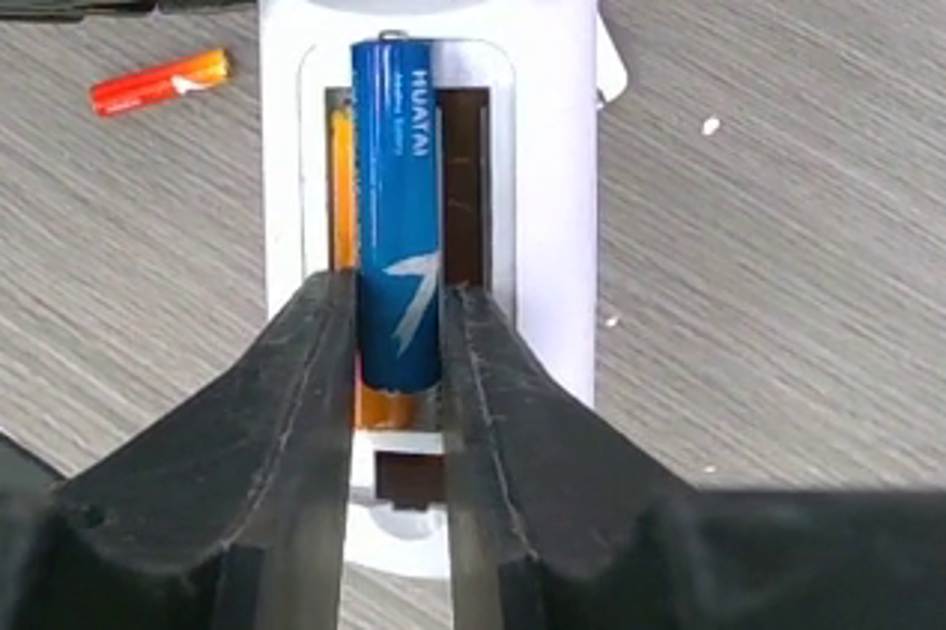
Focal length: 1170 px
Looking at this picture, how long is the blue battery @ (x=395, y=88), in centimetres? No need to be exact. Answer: 4
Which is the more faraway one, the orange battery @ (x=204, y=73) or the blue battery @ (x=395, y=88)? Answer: orange battery
